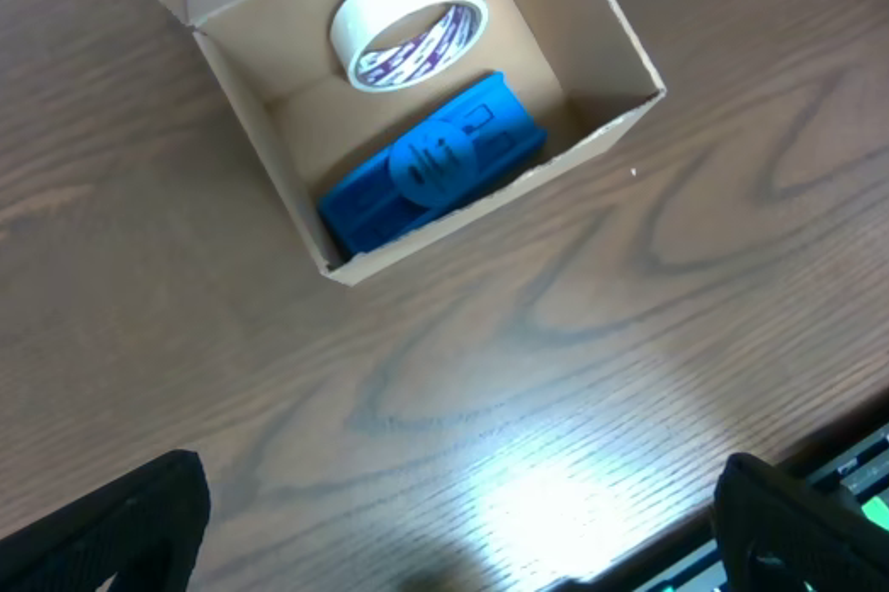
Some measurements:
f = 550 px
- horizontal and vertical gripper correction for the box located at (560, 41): 6.4 centimetres to the right, then 5.9 centimetres up.
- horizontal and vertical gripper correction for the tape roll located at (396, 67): 3.6 centimetres to the left, then 4.5 centimetres up.
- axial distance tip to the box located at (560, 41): 30.3 centimetres.
